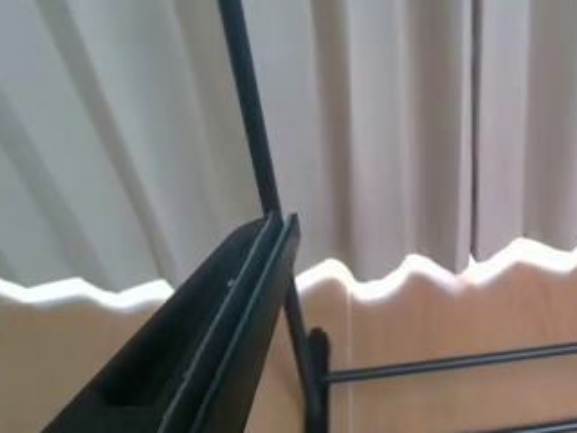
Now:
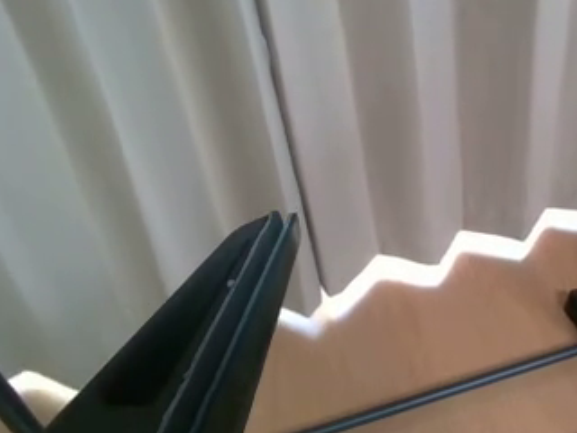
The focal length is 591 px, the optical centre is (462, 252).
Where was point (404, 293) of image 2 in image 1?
[538, 273]
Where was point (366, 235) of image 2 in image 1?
[514, 219]
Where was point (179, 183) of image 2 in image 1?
[383, 145]
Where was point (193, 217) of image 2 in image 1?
[386, 175]
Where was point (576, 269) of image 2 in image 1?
out of view
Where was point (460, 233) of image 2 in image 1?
out of view
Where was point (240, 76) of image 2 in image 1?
[450, 63]
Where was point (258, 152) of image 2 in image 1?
[449, 126]
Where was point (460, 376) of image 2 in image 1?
out of view
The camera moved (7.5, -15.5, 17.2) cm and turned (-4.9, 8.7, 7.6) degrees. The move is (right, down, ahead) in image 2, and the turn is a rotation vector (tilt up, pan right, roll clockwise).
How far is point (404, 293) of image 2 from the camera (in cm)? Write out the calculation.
Same point in image 1: (538, 273)
Lens distortion: small
Without the rotation = (538, 273) rotated by (4.9, -8.7, -7.6) degrees = (447, 218)
Shift in y = 218 - 293 = -75 px
Pixels from centre = 218 - 252 = -34 px
Depth = (focal length * move down - pixels from centre * move ahead) / shift = (591 * (-15.5) - (-34) * 17.2) / (-75) = (-9160.5 - (-584.8)) / (-75) = -8575.7 / (-75) = 114.3 cm
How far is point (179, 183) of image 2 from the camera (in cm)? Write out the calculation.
Same point in image 1: (383, 145)
Lens distortion: small
Without the rotation = (383, 145) rotated by (4.9, -8.7, -7.6) degrees = (269, 105)
Shift in x = 269 - 179 = 90 px
Pixels from centre = 269 - 462 = -193 px
Depth = (focal length * move right - pixels from centre * move ahead) / shift = (591 * 7.5 - (-193) * 17.2) / 90 = (4432.5 - (-3319.6)) / 90 = 7752.1 / 90 = 86.1 cm
